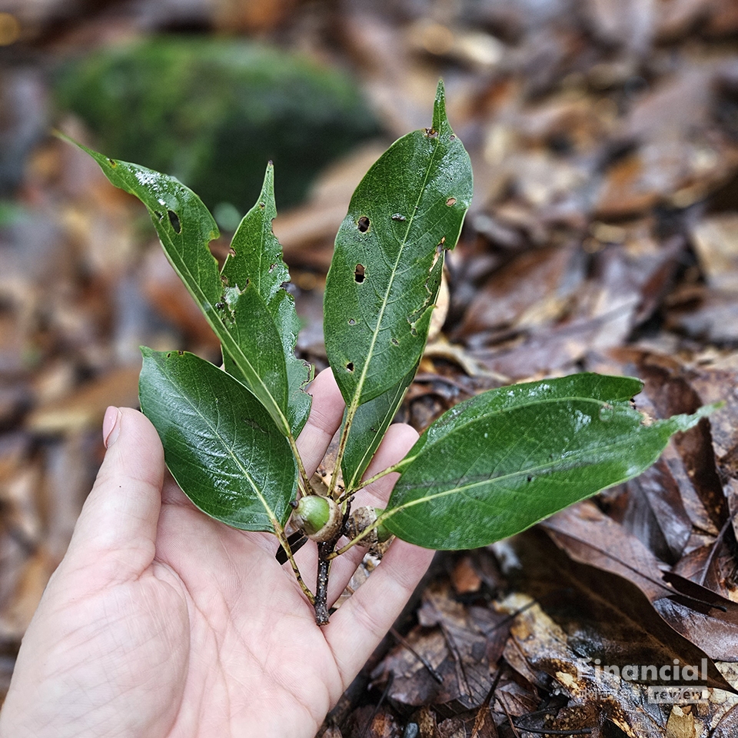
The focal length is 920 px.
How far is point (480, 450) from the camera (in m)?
0.298
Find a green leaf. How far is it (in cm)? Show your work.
Location: (393, 259)
Opposite edges: (347, 404), (442, 86)
Apparent span = sqrt((442 - 347)^2 + (404 - 86)^2) = 332 px
Real span ≈ 11.6 cm
Distance from the camera = focal length * real span / apparent span = 920 * 11.6 / 332 = 32.1 cm
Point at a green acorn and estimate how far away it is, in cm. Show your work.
Location: (317, 516)
Opposite edges: (293, 501), (339, 530)
Apparent span = sqrt((339 - 293)^2 + (530 - 501)^2) = 54 px
Real span ≈ 1.9 cm
Distance from the camera = focal length * real span / apparent span = 920 * 1.9 / 54 = 32.4 cm
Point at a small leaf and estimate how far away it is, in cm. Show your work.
Location: (523, 457)
Opposite edges: (387, 510), (709, 409)
Apparent span = sqrt((709 - 387)^2 + (510 - 409)^2) = 337 px
Real span ≈ 10.8 cm
Distance from the camera = focal length * real span / apparent span = 920 * 10.8 / 337 = 29.5 cm
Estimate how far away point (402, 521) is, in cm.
30.6
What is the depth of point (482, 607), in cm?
37.8
